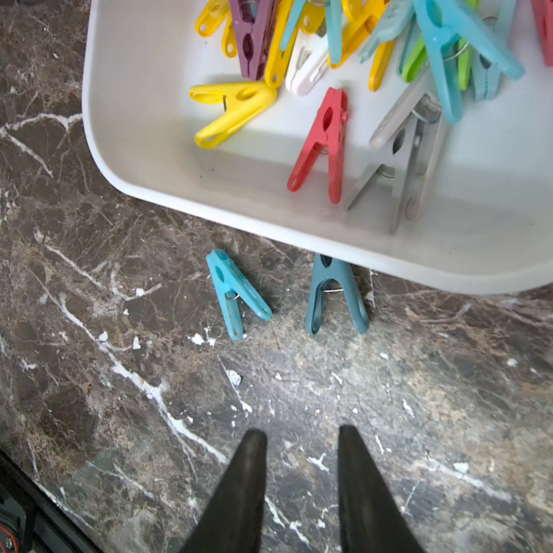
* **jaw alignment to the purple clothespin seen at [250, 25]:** 2.8 centimeters to the left; 11.4 centimeters up.
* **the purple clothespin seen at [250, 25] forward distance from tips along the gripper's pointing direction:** 14.7 centimeters.
